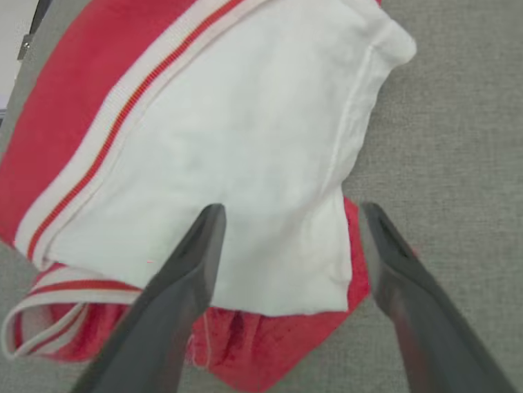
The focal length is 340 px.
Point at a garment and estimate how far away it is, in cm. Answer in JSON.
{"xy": [222, 61], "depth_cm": 11.6}
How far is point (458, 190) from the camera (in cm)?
15.0
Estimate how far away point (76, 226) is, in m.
0.106
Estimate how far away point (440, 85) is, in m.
0.168
